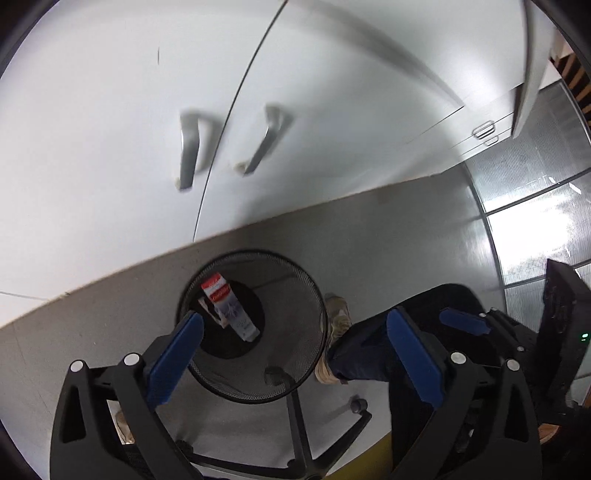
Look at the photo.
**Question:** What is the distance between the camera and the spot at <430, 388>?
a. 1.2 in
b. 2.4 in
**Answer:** b

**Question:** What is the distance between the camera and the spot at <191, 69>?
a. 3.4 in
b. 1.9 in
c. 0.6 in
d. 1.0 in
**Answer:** a

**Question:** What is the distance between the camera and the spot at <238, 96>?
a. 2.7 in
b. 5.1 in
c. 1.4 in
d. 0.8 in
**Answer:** b

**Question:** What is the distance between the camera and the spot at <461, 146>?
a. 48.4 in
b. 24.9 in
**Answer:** b

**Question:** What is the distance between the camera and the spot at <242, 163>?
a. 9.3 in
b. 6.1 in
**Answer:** a

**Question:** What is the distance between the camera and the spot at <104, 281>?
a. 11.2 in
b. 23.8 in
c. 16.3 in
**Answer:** c

